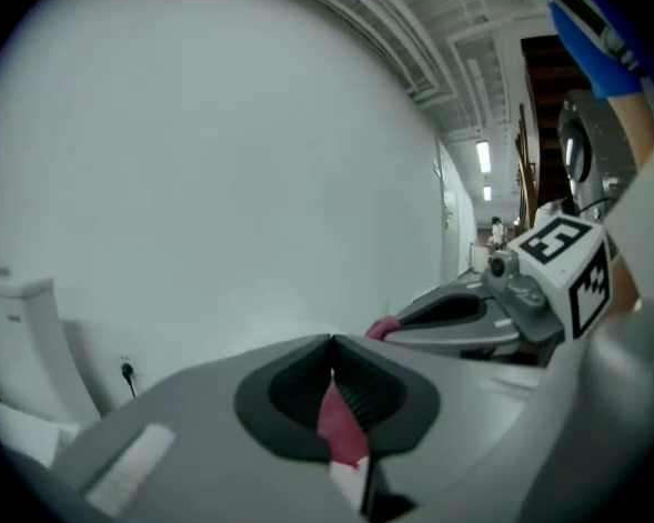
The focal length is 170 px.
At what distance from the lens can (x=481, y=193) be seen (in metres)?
3.580

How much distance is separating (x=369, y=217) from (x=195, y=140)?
80.3 cm

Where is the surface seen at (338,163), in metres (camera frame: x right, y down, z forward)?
(0.050, -0.446, 0.691)

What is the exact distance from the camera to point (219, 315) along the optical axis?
456 mm

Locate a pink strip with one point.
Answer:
(341, 425)

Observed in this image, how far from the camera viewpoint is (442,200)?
1784 millimetres

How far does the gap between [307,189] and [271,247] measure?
262 millimetres

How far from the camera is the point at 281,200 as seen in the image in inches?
21.60

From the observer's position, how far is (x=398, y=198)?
3.415 ft

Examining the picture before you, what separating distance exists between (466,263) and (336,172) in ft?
14.301

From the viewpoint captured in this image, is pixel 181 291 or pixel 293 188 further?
pixel 293 188

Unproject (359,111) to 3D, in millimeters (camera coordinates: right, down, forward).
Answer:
(188, -874, 758)

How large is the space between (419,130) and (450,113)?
1.103 meters

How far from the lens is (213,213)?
1.393 feet

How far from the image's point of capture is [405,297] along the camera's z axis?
1200 mm

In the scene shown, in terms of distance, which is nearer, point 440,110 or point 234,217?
point 234,217

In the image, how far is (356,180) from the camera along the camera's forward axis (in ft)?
2.545

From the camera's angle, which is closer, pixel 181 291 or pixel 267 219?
pixel 181 291
